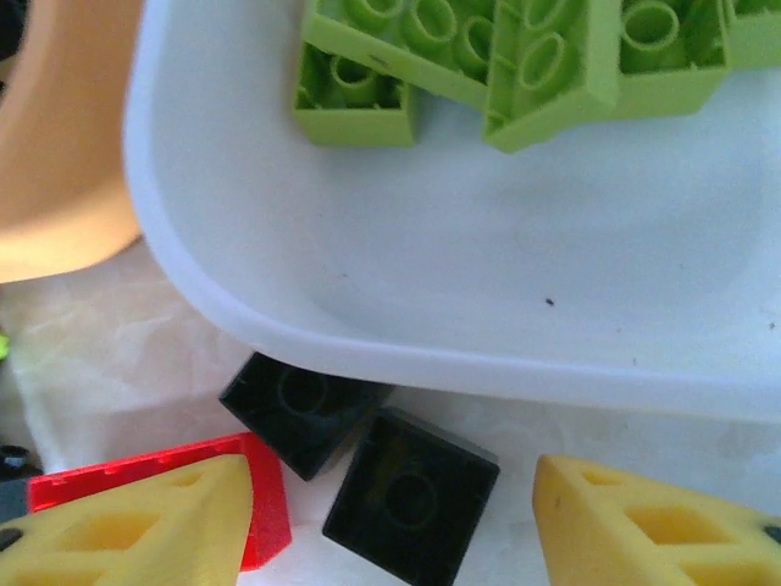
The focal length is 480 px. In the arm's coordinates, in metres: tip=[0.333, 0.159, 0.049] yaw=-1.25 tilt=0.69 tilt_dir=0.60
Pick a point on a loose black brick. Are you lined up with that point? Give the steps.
Loose black brick: at (409, 482)
Where the gripper would land if it went straight down: (409, 468)
Gap right in the picture ≈ 0.000 m
Gap up in the picture ≈ -0.003 m
Picture right, in the arm's axes = (cos(yaw), sin(yaw)) = (cos(-1.25), sin(-1.25)) = (0.315, -0.949)
Picture up, in the arm's axes = (-sin(yaw), cos(yaw)) = (0.949, 0.315)
Move = gap right * picture right + gap up * picture up = 0.000 * (0.315, -0.949) + (-0.003) * (0.949, 0.315) = (-0.003, -0.001) m
New position = tip + move = (0.333, 0.159) + (-0.003, -0.001) = (0.330, 0.158) m
Distance to move = sqrt((-0.003)^2 + (-0.001)^2) = 0.003 m
Lined up (within 0.02 m)? 0.003 < 0.02, so yes
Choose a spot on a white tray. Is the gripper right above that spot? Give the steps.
White tray: at (367, 244)
Where the gripper would land if it went straight down: (409, 468)
Gap right in the picture ≈ -0.016 m
Gap up in the picture ≈ 0.061 m
Picture right, in the arm's axes = (cos(yaw), sin(yaw)) = (cos(-1.25), sin(-1.25)) = (0.315, -0.949)
Picture up, in the arm's axes = (-sin(yaw), cos(yaw)) = (0.949, 0.315)
Move = gap right * picture right + gap up * picture up = -0.016 * (0.315, -0.949) + 0.061 * (0.949, 0.315) = (0.053, 0.034) m
New position = tip + move = (0.333, 0.159) + (0.053, 0.034) = (0.386, 0.193) m
Distance to move = sqrt(0.053^2 + 0.034^2) = 0.063 m
Lined up (within 0.02 m)? 0.063 >= 0.02, so no
